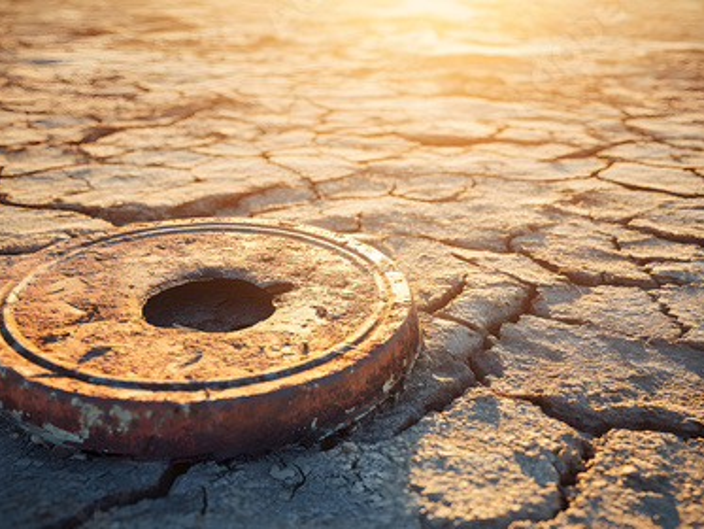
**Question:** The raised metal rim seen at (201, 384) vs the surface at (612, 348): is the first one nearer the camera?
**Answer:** Yes.

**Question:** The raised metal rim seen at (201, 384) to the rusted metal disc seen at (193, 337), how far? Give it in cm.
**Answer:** My estimate is 7.2 centimetres.

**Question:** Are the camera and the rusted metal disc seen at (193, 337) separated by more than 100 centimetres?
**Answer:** No.

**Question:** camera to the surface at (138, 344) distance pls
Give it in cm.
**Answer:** Somewhere near 64.7 centimetres.

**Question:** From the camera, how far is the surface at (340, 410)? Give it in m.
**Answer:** Somewhere near 0.626 metres.

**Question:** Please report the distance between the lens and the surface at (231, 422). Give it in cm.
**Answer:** Somewhere near 58.8 centimetres.

